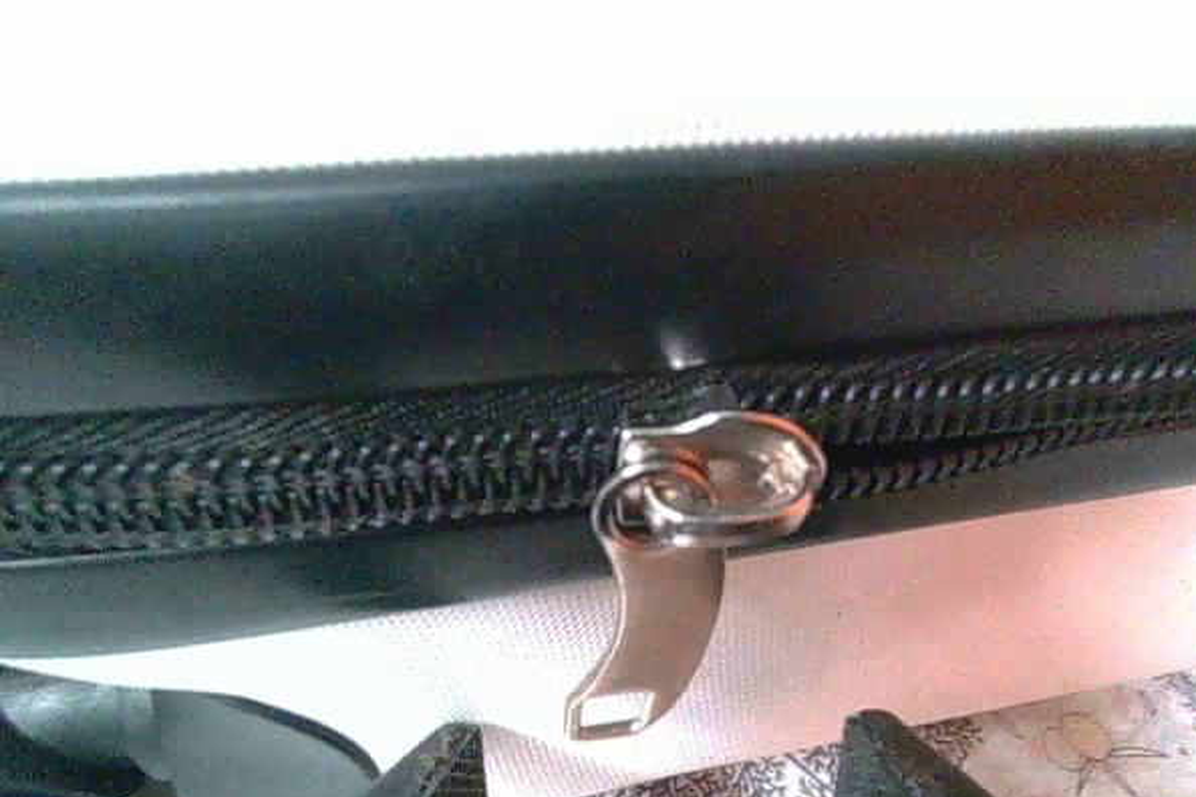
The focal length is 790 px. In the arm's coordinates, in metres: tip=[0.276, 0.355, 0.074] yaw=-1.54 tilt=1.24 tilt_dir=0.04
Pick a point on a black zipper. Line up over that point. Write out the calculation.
Black zipper: pixel (303, 484)
Spot straight below the gripper: (663, 752)
Gap right in the picture ≈ -0.030 m
Gap up in the picture ≈ 0.003 m
Picture right, in the arm's axes = (cos(yaw), sin(yaw)) = (cos(-1.54), sin(-1.54)) = (0.031, -1.000)
Picture up, in the arm's axes = (-sin(yaw), cos(yaw)) = (1.000, 0.031)
Move = gap right * picture right + gap up * picture up = -0.030 * (0.031, -1.000) + 0.003 * (1.000, 0.031) = (0.002, 0.030) m
Target = tip + move = (0.276, 0.355) + (0.002, 0.030) = (0.278, 0.385) m
Distance to move = sqrt(0.002^2 + 0.030^2) = 0.030 m
Already lined up (within 0.02 m)? 0.030 >= 0.02, so no
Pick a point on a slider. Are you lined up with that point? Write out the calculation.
Slider: pixel (725, 473)
Spot straight below the gripper: (663, 752)
Gap right in the picture ≈ 0.006 m
Gap up in the picture ≈ 0.007 m
Picture right, in the arm's axes = (cos(yaw), sin(yaw)) = (cos(-1.54), sin(-1.54)) = (0.031, -1.000)
Picture up, in the arm's axes = (-sin(yaw), cos(yaw)) = (1.000, 0.031)
Move = gap right * picture right + gap up * picture up = 0.006 * (0.031, -1.000) + 0.007 * (1.000, 0.031) = (0.007, -0.006) m
Target = tip + move = (0.276, 0.355) + (0.007, -0.006) = (0.283, 0.349) m
Distance to move = sqrt(0.007^2 + (-0.006)^2) = 0.009 m
Lined up (within 0.02 m)? 0.009 < 0.02, so yes
